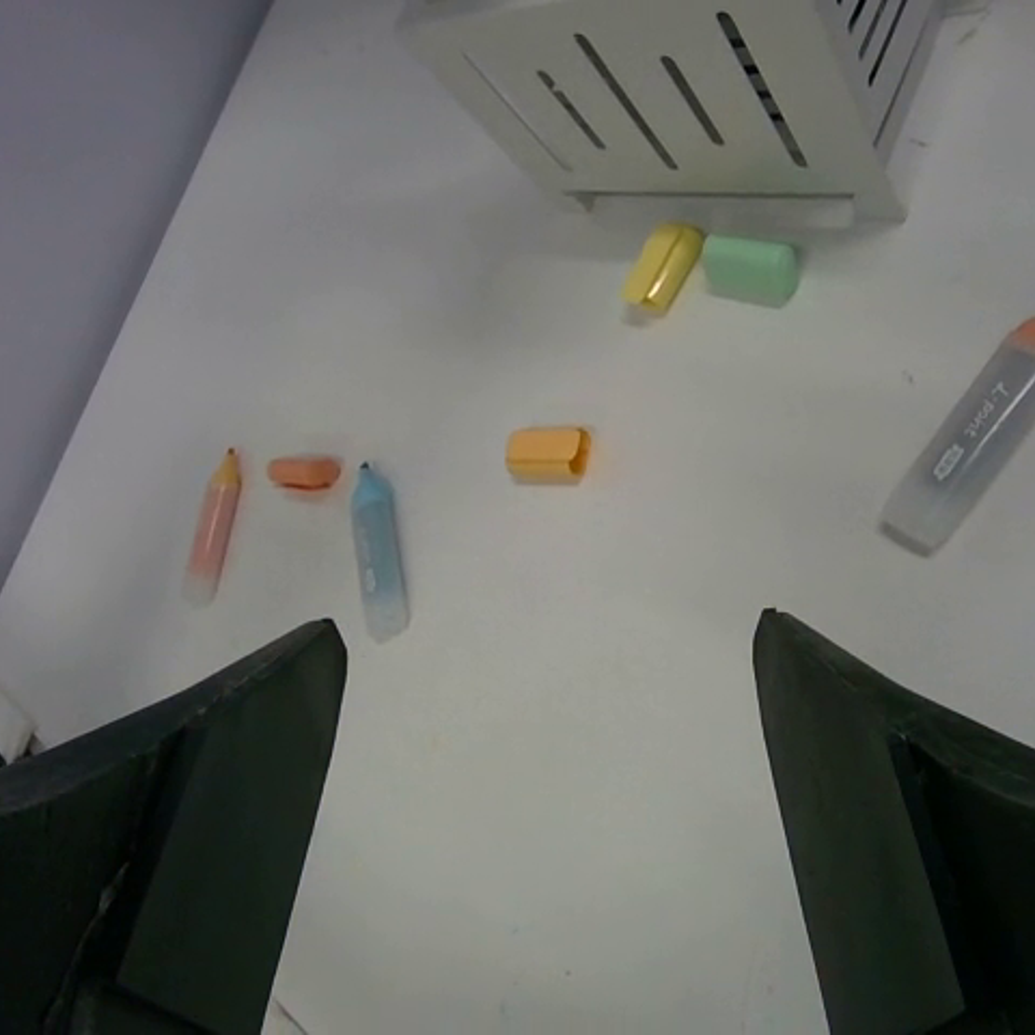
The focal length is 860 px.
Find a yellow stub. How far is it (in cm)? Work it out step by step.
Pixel: (671, 253)
Edges: (642, 307), (685, 225)
Size in the image = √((685 - 642)² + (307 - 225)²) = 93 px
Real size ≈ 4.2 cm
Depth = focal length · real size / size in the image = 860 · 4.2 / 93 = 38.8 cm
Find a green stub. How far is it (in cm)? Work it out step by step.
Pixel: (749, 270)
Edges: (704, 265), (798, 277)
Size in the image = √((798 - 704)² + (277 - 265)²) = 95 px
Real size ≈ 4.1 cm
Depth = focal length · real size / size in the image = 860 · 4.1 / 95 = 37.1 cm
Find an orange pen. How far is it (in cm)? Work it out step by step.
Pixel: (221, 494)
Edges: (196, 602), (233, 449)
Size in the image = √((233 - 196)² + (602 - 449)²) = 157 px
Real size ≈ 10.1 cm
Depth = focal length · real size / size in the image = 860 · 10.1 / 157 = 55.3 cm
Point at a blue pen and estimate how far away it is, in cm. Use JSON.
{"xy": [374, 505], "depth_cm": 45.1}
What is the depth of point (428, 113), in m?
0.56
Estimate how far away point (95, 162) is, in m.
0.71
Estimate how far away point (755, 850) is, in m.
0.30
